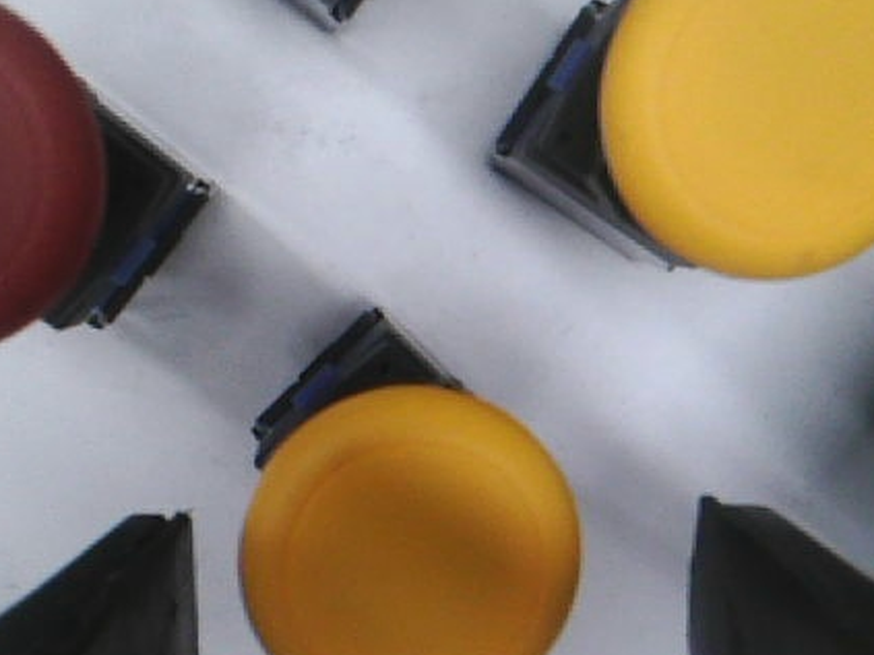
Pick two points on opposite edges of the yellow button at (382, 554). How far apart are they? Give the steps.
Physical size ≈ 3.7 cm
Edge pixels: (242, 554), (577, 554)
Size in pixels = 577 − 242 = 335 px
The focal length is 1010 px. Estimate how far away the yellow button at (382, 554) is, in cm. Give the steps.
Depth = focal length × physical size / size in pixels = 1010 × 3.7 / 335 = 11.2 cm
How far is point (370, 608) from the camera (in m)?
0.111
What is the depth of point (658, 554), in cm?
19.3
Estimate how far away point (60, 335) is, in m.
0.178
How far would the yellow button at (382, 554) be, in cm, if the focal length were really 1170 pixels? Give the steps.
Depth = focal length × physical size / size in pixels = 1170 × 3.7 / 335 = 12.9 cm
